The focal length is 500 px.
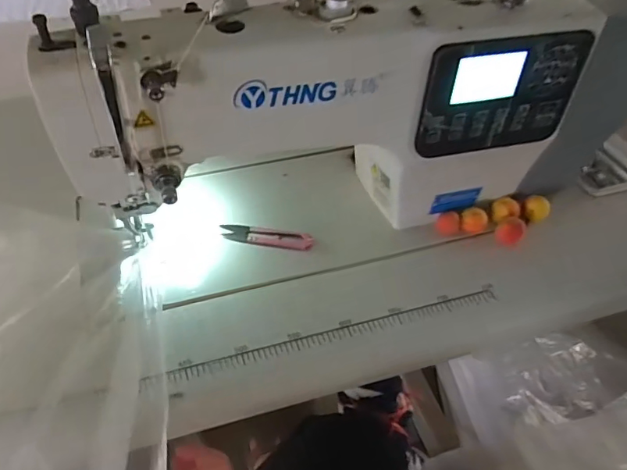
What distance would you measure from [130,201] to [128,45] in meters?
0.138

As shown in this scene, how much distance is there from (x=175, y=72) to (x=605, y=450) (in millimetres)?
749

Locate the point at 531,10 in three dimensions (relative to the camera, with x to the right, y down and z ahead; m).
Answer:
(0.174, -0.181, 0.419)

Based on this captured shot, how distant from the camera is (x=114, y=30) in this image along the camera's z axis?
36.3cm

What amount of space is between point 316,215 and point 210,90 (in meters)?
0.257

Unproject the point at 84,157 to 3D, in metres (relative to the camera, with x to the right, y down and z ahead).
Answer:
(-0.180, -0.061, 0.376)

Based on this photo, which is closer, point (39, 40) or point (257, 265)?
point (39, 40)

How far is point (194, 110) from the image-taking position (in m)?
0.379

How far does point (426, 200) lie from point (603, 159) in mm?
270

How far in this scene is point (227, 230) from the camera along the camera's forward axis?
53.6 centimetres

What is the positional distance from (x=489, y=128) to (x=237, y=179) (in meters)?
0.282

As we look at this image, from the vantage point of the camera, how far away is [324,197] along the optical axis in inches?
23.71

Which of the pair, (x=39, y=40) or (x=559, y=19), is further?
(x=559, y=19)

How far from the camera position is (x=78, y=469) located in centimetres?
37.9

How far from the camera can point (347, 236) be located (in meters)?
0.583

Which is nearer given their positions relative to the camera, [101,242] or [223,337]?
[223,337]

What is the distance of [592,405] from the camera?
86.9 centimetres

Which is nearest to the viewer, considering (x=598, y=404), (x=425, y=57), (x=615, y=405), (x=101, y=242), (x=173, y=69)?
(x=173, y=69)

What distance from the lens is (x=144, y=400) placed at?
40.5 centimetres

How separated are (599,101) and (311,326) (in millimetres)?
420

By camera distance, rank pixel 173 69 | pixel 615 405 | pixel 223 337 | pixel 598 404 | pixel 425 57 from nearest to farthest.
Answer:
pixel 173 69
pixel 425 57
pixel 223 337
pixel 615 405
pixel 598 404

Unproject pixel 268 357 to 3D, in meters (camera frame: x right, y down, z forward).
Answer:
(-0.041, 0.110, 0.442)

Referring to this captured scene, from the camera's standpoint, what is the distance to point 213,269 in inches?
19.97
